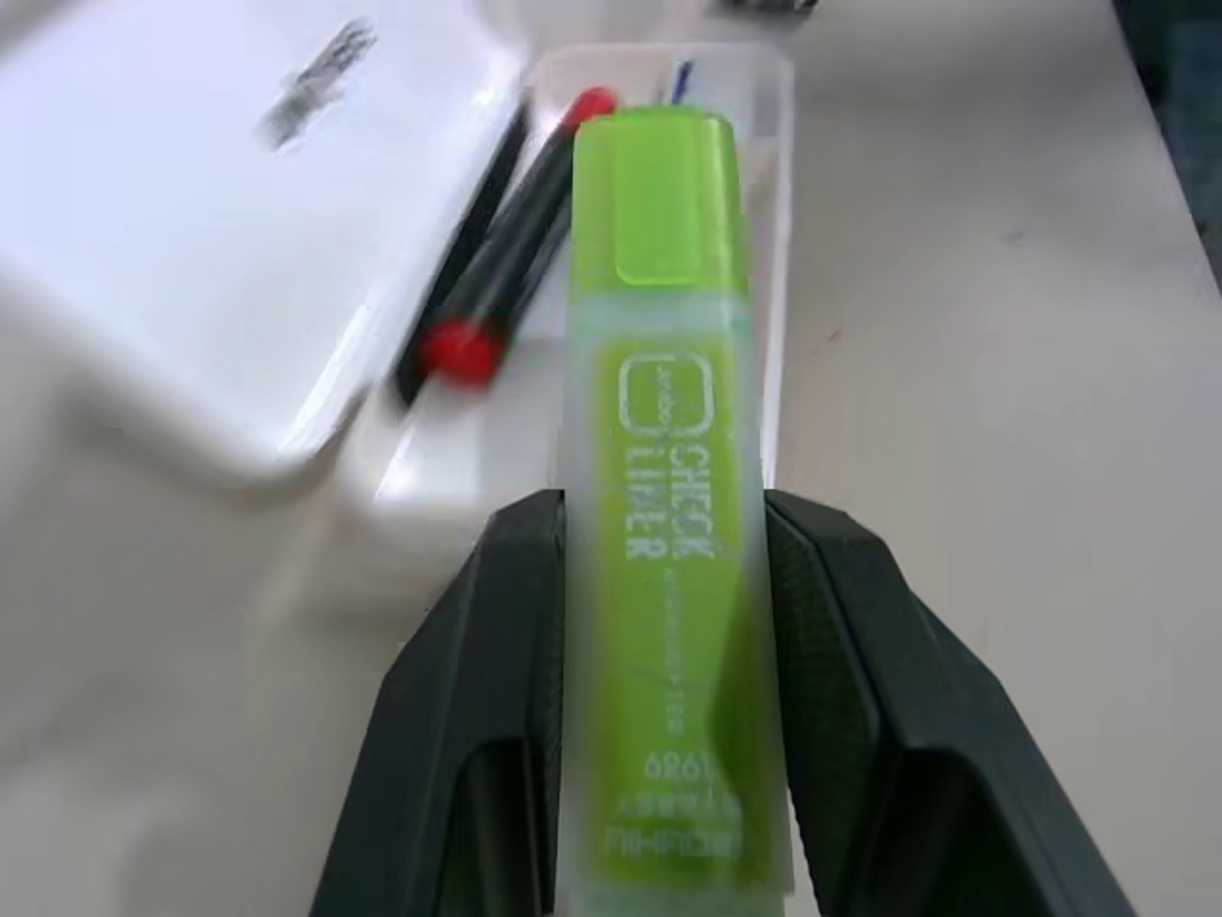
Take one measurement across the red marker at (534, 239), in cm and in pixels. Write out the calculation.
True span ≈ 1.9 cm
Endpoints: (496, 220), (556, 250)
Span in pixels = √((556 - 496)² + (250 - 220)²) = 67 px
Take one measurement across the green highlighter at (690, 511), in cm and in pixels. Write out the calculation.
True span ≈ 2.2 cm
Endpoints: (568, 511), (762, 511)
Span in pixels = 762 - 568 = 194 px
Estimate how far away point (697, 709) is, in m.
0.076
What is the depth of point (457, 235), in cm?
21.2
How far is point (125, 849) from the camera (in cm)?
14.7
